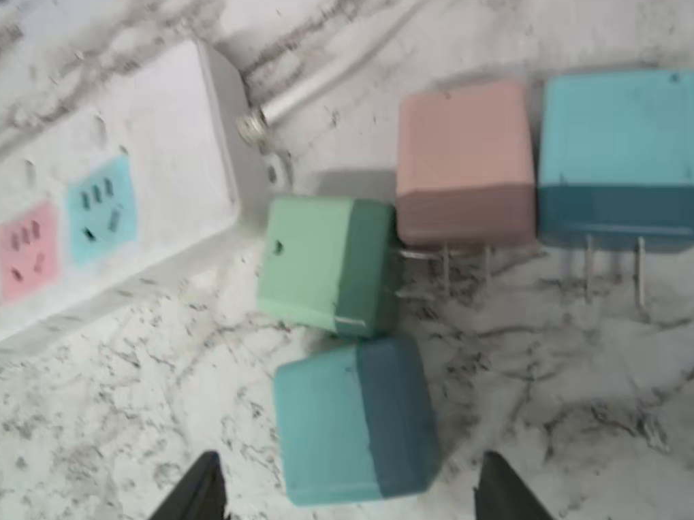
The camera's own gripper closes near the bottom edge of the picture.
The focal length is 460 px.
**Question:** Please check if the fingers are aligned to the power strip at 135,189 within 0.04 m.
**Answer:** no

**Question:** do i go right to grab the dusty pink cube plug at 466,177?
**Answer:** yes

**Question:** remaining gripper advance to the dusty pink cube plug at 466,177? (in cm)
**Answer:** 7.2 cm

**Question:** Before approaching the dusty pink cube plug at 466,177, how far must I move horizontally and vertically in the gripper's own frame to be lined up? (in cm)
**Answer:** 3.3 cm right, 3.6 cm up

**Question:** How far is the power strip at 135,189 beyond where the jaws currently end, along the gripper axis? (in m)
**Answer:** 0.105 m

